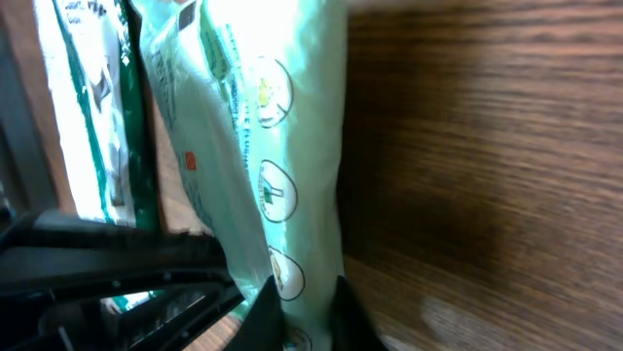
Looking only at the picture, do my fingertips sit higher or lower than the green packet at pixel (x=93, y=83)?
Lower.
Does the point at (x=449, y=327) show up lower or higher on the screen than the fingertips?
Lower.
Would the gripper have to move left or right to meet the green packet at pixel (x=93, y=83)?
Left.
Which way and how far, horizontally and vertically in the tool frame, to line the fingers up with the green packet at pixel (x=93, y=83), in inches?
4.8 inches left and 1.8 inches up.
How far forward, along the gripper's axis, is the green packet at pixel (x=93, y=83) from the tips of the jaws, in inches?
4.4 inches.
